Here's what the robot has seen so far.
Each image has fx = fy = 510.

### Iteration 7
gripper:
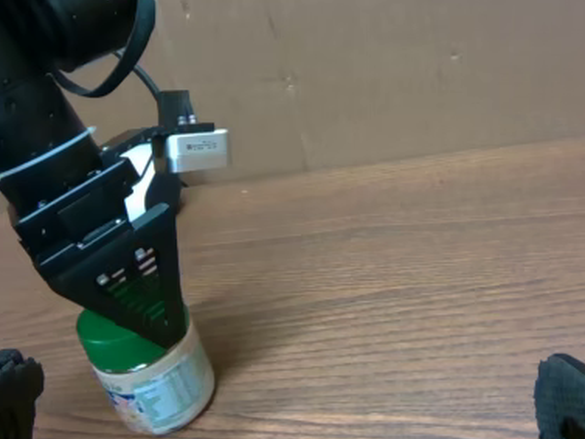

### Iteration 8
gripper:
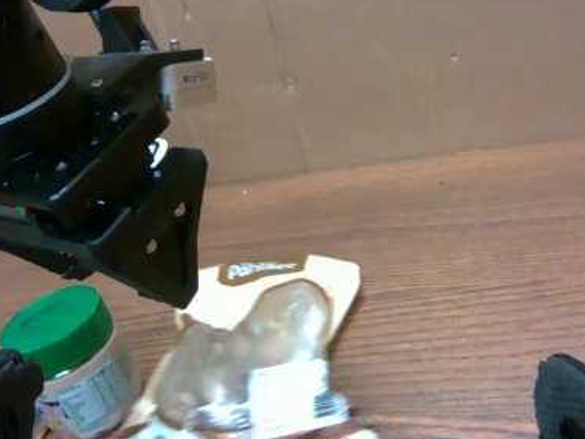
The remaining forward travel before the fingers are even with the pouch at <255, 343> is 182 millimetres.
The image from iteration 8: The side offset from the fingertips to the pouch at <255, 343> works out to 28 millimetres left.
